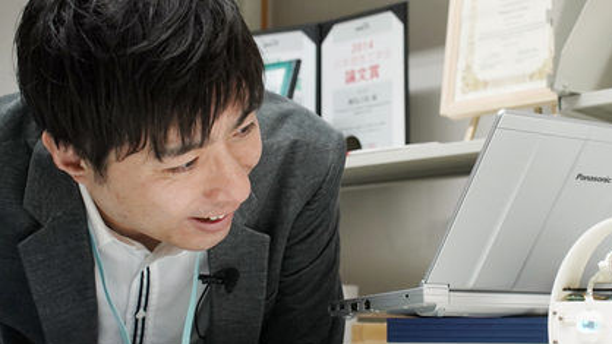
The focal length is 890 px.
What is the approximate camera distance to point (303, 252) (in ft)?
3.94

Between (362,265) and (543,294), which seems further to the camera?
(362,265)

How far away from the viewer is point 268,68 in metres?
2.05

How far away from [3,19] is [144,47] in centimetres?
223

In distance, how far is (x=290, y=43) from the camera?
2046 mm

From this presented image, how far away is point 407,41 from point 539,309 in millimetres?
967

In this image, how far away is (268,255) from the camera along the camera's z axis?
1148 millimetres

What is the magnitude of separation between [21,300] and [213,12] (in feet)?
1.70

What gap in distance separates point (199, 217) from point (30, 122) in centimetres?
33

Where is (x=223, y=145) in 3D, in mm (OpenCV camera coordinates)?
(-85, -27, 930)

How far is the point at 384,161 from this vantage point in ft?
5.52

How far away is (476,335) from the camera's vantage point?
1.00 metres

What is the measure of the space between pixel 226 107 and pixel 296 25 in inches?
47.2

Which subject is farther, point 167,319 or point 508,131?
point 167,319

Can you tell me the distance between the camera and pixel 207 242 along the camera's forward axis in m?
1.00

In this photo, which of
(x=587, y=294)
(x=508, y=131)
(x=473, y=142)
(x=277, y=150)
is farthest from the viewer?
(x=473, y=142)

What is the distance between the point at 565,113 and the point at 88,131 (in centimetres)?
81

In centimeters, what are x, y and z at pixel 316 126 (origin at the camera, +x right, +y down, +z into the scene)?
(2, -6, 123)

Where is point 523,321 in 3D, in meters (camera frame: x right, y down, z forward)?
(0.24, 0.17, 0.97)

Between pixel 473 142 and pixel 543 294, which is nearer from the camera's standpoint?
pixel 543 294

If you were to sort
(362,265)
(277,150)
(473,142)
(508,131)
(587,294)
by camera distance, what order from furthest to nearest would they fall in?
(362,265)
(473,142)
(277,150)
(508,131)
(587,294)

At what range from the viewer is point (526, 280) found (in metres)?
1.06

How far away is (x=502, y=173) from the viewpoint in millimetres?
950
